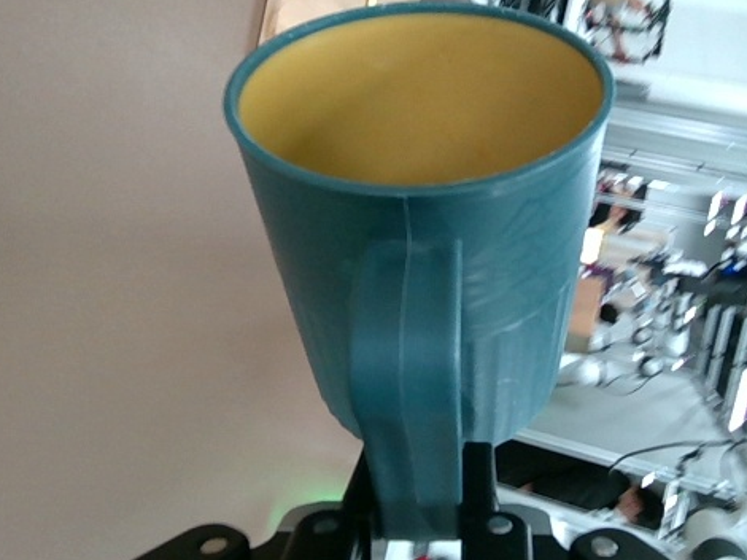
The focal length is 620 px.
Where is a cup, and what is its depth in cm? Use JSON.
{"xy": [420, 140], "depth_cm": 17.0}
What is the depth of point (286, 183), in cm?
10.6
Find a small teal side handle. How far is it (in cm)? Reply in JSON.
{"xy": [406, 299], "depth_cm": 10.1}
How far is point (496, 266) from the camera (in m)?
0.12
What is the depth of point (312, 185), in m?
0.10
